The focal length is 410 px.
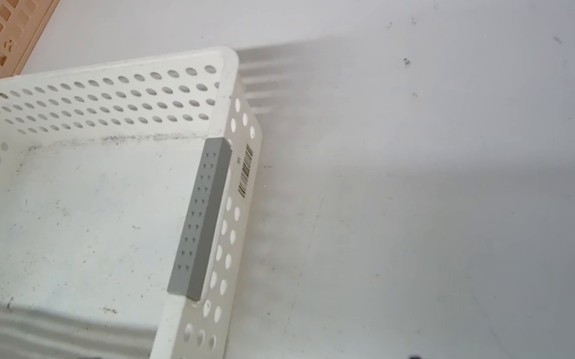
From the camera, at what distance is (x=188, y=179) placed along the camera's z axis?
1.054 feet

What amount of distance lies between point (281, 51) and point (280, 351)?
8.93 inches

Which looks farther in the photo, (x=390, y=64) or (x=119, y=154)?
(x=119, y=154)

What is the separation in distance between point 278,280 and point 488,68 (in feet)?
0.638

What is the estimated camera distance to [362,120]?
0.995 feet

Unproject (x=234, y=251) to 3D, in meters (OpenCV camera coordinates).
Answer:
(-0.036, 0.043, 0.273)

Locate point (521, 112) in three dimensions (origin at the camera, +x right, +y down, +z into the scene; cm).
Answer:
(14.4, -4.0, 27.4)

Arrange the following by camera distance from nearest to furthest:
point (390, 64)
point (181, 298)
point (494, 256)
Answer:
1. point (181, 298)
2. point (494, 256)
3. point (390, 64)

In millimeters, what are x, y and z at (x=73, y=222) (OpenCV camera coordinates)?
(-184, 34, 338)

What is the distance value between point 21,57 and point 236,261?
1.357ft

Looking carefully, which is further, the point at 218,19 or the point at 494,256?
the point at 218,19

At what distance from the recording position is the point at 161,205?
31.8cm

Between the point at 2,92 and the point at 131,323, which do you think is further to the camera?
the point at 2,92

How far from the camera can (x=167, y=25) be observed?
0.427 m

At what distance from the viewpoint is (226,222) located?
0.853 feet

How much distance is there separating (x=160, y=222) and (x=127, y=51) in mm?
213

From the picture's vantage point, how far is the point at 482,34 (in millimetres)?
307

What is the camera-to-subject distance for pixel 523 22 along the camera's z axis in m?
0.301

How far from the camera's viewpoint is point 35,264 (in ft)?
1.087

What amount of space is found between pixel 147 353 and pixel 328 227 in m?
0.141

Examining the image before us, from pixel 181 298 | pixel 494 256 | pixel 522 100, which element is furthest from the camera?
pixel 522 100

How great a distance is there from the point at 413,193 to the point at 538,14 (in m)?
0.153

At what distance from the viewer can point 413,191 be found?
271 millimetres
